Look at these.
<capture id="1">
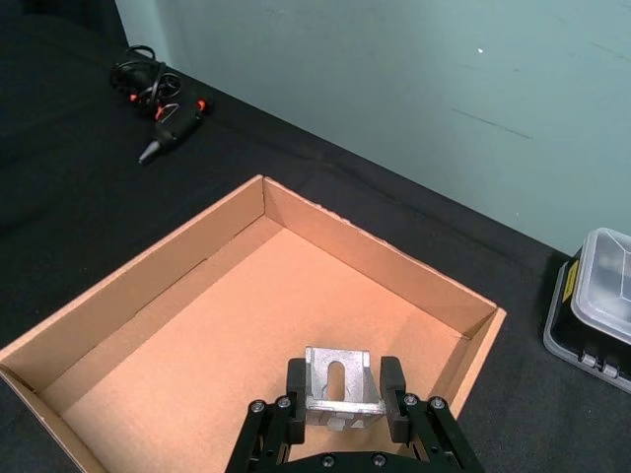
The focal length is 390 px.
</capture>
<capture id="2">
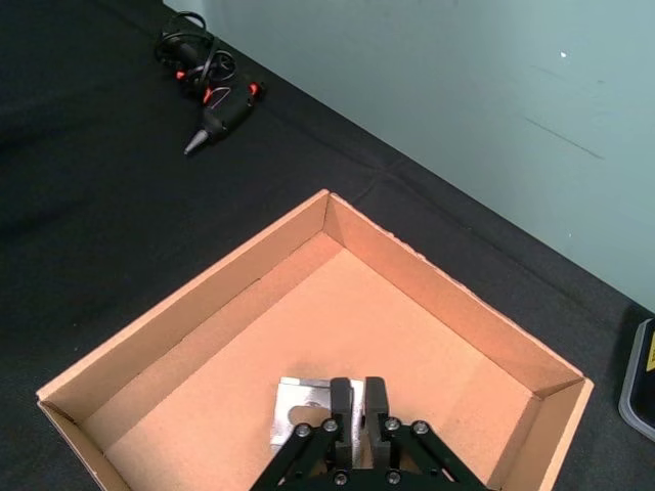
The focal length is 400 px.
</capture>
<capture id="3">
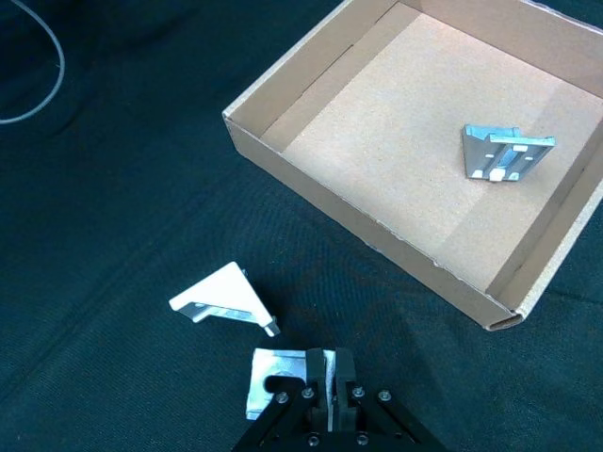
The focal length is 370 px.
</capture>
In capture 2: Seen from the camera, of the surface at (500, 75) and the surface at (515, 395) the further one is the surface at (500, 75).
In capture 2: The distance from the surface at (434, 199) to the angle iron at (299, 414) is 238 millimeters.
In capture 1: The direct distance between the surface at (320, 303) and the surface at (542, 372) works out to 153 millimeters.
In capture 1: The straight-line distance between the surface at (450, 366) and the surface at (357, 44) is 559 millimeters.
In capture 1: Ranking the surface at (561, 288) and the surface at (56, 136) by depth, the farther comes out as the surface at (56, 136).
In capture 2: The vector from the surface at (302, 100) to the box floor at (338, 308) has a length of 244 millimeters.
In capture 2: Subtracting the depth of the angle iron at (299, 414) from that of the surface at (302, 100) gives 247 millimeters.
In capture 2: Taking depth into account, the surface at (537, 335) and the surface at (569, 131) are 371 millimeters apart.
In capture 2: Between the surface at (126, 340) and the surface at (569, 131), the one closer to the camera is the surface at (126, 340).
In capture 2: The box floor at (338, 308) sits 272 millimeters from the camera.
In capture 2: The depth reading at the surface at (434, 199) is 352 millimeters.
